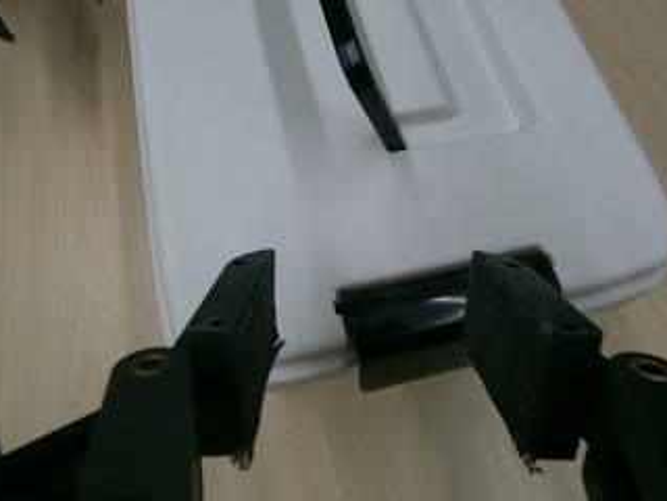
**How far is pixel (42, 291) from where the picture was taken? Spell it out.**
eleven inches

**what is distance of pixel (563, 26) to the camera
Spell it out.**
seven inches

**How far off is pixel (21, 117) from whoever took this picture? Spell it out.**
thirteen inches

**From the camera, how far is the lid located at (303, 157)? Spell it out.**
six inches

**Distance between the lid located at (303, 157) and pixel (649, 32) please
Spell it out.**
sixteen inches

